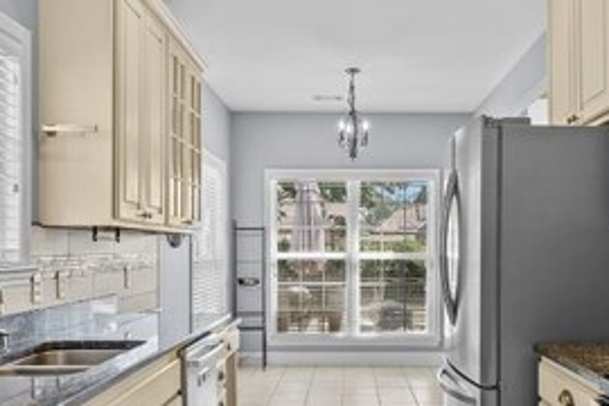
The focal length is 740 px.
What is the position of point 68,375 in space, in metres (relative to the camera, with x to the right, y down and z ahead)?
(-0.70, 0.52, 2.24)

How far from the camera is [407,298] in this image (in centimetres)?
807

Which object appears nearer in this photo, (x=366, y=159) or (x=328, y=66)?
(x=328, y=66)

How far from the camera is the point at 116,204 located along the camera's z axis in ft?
11.0

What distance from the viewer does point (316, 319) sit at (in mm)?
8102

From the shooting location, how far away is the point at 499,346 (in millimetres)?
2773

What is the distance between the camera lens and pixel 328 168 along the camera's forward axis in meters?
8.23

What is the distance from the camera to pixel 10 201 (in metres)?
3.07

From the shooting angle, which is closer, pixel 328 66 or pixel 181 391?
pixel 181 391

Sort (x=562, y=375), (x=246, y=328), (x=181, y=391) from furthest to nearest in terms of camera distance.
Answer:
1. (x=246, y=328)
2. (x=181, y=391)
3. (x=562, y=375)

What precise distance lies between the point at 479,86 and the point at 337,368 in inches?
128

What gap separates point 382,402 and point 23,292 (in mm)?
3645

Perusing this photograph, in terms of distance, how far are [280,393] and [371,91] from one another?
295 centimetres

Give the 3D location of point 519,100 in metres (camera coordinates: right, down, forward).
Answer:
(1.71, -0.80, 5.87)

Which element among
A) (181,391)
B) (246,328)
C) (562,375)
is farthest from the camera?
(246,328)

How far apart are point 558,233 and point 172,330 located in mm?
1724

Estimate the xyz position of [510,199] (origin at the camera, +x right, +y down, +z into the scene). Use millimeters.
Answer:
(787, -9, 2787)

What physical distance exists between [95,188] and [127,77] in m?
0.57

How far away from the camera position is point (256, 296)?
809cm

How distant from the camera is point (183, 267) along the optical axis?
6108 millimetres

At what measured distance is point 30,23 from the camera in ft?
10.8

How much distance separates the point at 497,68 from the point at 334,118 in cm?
247

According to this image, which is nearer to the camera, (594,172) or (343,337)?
(594,172)
